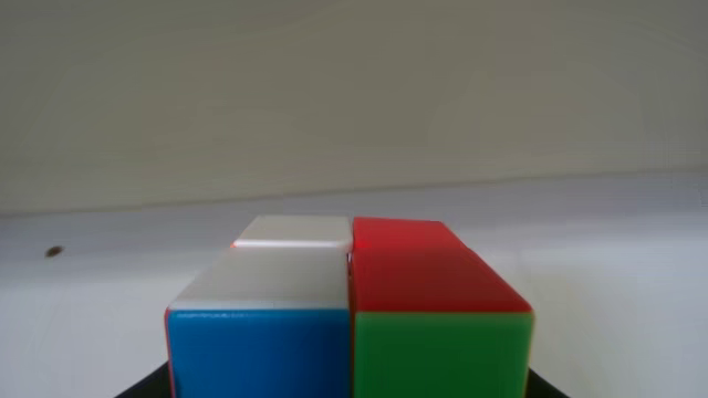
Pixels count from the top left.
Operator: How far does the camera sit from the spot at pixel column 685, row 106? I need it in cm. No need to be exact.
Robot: Approximately 25 centimeters
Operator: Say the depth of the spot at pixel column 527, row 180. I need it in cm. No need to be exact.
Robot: Approximately 27 centimeters
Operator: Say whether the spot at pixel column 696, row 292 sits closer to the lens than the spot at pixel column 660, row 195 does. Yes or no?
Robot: Yes
